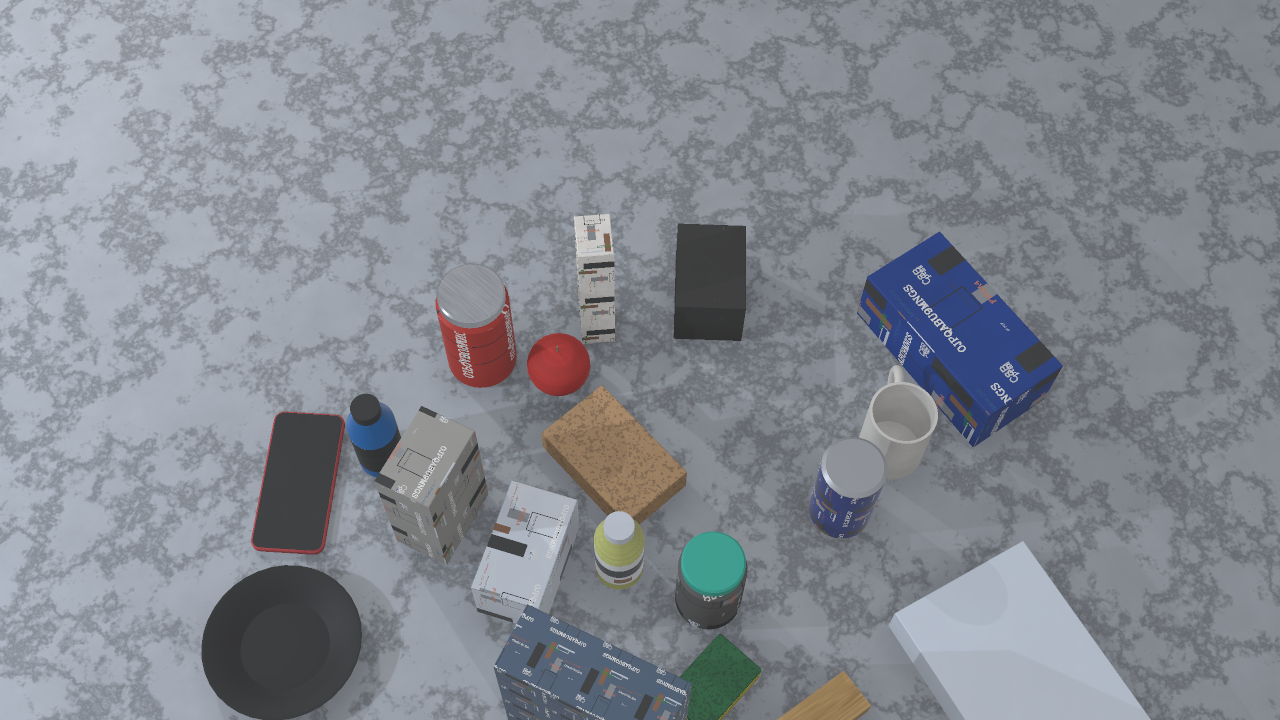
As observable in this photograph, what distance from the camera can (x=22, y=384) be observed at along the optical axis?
5.446 ft

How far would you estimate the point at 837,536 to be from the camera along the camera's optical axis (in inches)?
62.12

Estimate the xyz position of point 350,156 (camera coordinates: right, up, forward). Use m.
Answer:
(-0.346, 0.244, 1.802)

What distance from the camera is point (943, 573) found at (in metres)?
1.57

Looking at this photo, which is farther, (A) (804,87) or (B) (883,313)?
(A) (804,87)

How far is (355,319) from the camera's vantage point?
5.581 feet

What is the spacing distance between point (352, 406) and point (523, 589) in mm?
253

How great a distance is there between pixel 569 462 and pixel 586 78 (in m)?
0.53

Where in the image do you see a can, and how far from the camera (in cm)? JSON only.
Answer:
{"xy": [847, 487], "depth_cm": 148.2}

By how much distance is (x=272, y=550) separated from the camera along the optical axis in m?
1.57

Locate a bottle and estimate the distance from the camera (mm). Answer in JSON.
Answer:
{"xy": [619, 551], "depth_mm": 1477}

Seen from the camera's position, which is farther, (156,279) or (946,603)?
(156,279)

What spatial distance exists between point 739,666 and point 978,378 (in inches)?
15.46

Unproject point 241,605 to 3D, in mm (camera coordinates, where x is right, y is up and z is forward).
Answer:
(-406, -250, 1534)

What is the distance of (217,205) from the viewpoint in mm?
1769

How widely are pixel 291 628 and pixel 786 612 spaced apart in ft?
1.66

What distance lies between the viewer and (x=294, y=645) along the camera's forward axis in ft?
5.00

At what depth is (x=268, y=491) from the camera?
1.60 meters

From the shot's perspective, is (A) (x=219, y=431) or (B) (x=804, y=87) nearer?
(A) (x=219, y=431)
